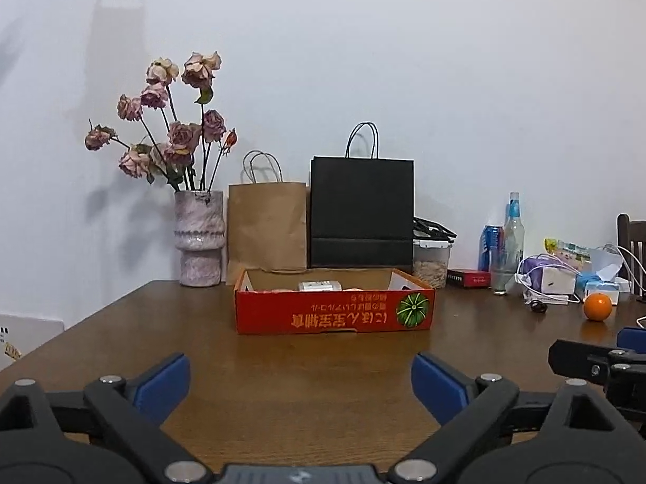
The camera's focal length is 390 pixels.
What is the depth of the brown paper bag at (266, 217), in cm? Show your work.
Actual span ≈ 20.8 cm
Endpoints: (227, 217), (306, 218)
Span in pixels = √((306 − 227)² + (218 − 217)²) = 79 px
Depth = focal length × actual span / span in pixels = 390 × 20.8 / 79 = 102.7 cm
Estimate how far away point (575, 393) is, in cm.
7.8
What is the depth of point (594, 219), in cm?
105.8
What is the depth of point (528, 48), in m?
0.985
